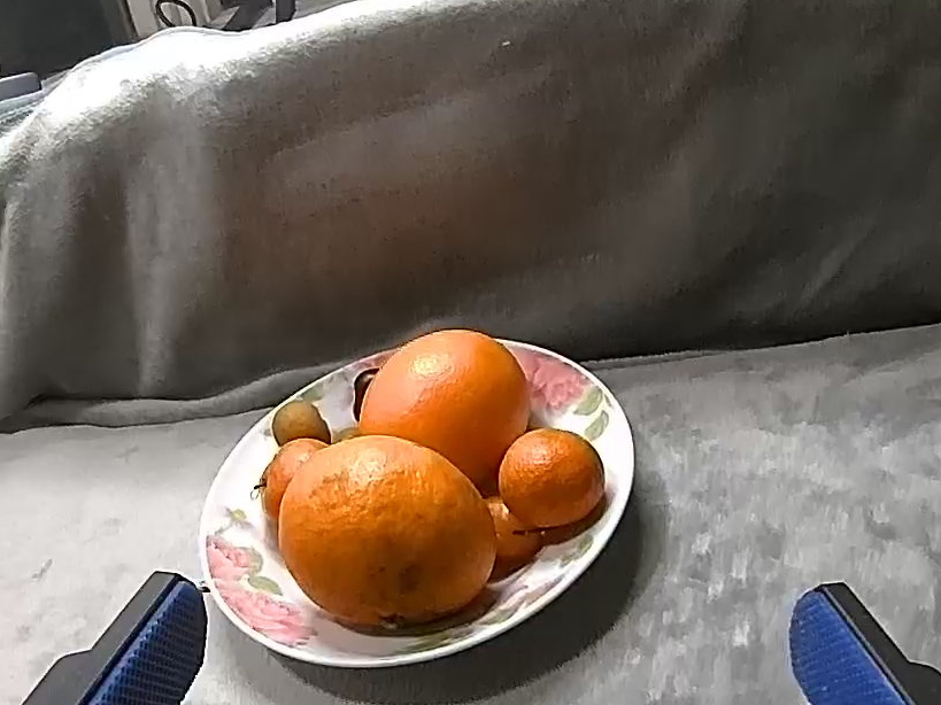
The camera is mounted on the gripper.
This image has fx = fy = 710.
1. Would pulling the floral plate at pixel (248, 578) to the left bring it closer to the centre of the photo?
no
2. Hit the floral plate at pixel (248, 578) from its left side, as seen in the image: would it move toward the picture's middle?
yes
